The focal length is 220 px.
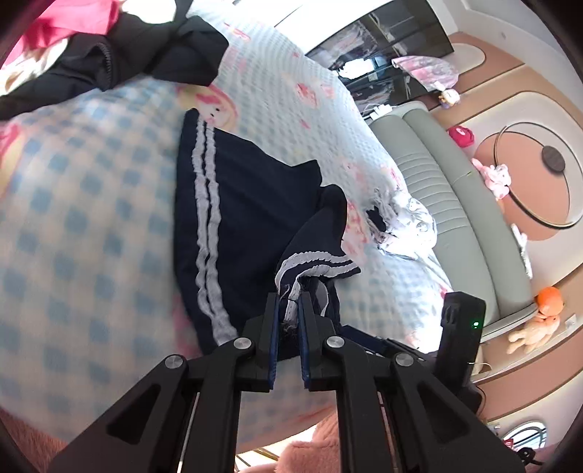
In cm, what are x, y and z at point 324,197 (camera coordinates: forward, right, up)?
(32.8, 5.6, 6.5)

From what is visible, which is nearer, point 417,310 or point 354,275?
point 354,275

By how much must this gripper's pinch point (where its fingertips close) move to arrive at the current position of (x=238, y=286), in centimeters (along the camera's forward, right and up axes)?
(4.8, -4.0, -0.2)

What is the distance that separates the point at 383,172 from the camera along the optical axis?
31.76 inches

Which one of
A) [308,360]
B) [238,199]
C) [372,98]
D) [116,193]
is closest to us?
[308,360]

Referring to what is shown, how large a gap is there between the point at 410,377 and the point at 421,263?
27.54 inches

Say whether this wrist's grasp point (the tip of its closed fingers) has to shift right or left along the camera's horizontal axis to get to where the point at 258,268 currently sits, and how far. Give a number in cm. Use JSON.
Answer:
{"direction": "left", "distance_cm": 2.6}

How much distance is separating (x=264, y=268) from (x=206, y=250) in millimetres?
58

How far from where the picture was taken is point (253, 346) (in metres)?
0.076

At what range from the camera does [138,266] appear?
0.125 m

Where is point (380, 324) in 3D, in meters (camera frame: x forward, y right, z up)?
(0.346, 0.163, -0.145)

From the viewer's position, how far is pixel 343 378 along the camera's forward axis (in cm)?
6.2

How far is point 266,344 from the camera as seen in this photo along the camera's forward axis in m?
0.077

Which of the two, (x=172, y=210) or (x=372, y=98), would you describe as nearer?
(x=172, y=210)

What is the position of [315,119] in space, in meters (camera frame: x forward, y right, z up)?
(0.643, 0.091, 0.394)

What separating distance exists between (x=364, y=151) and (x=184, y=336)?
889mm

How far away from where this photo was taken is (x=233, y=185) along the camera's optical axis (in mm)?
222

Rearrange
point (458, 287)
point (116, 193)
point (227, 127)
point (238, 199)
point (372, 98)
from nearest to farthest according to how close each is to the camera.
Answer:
point (116, 193)
point (238, 199)
point (227, 127)
point (458, 287)
point (372, 98)

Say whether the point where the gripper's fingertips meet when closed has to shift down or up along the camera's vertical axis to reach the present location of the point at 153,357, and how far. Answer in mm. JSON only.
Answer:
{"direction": "down", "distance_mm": 39}

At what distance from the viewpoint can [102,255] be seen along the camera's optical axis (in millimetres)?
105

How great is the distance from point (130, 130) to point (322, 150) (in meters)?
0.457

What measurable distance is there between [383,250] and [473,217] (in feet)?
2.395

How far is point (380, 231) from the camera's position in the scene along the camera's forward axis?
0.540 meters

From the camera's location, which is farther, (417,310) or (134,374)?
(417,310)

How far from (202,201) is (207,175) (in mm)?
32

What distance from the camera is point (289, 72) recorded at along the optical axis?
0.673m

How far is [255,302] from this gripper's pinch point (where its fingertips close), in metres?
0.063
